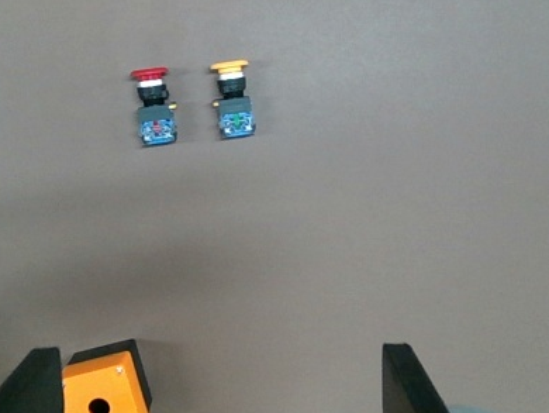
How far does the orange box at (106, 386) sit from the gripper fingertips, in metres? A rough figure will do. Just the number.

0.44

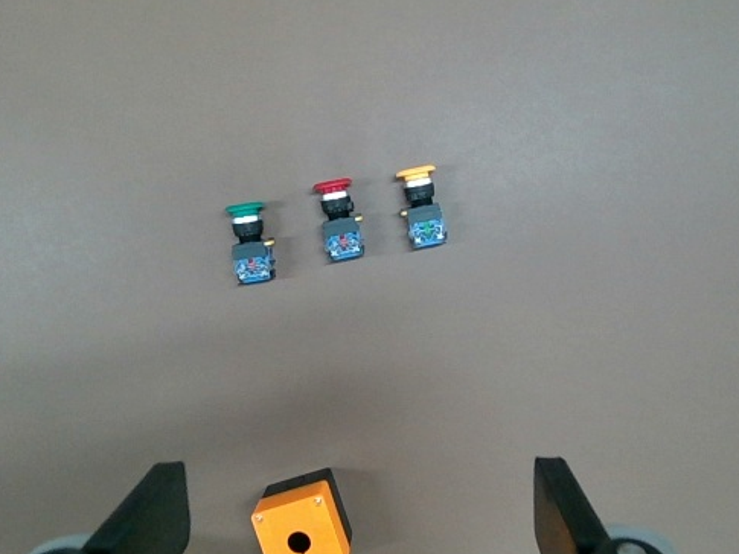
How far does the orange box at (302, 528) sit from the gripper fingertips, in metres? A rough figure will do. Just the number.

0.45

